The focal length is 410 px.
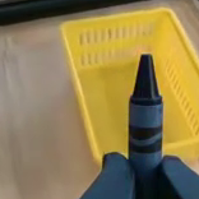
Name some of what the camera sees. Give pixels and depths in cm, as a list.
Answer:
- yellow bin (107, 101): 40.6 cm
- grey crayon (144, 110): 9.6 cm

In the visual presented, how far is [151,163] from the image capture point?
0.098m

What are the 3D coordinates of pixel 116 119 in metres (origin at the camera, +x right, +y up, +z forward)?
(0.017, -0.019, 0.394)

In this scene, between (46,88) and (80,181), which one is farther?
(46,88)

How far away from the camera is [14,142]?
37.6cm

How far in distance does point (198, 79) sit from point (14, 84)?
0.180 meters

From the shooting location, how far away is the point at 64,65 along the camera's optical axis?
0.435m

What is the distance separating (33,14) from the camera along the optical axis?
1.550 ft

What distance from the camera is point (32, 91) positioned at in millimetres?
412

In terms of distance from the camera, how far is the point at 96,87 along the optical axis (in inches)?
16.37

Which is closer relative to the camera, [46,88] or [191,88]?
[191,88]

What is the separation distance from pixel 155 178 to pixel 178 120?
0.970 ft

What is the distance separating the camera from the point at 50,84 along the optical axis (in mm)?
418

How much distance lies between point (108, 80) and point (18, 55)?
0.102 metres

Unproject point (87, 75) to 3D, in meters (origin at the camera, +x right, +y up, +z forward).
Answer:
(-0.012, 0.024, 0.424)

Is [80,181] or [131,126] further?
[80,181]

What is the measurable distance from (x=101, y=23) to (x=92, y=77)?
57 mm

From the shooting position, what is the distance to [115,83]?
1.377ft
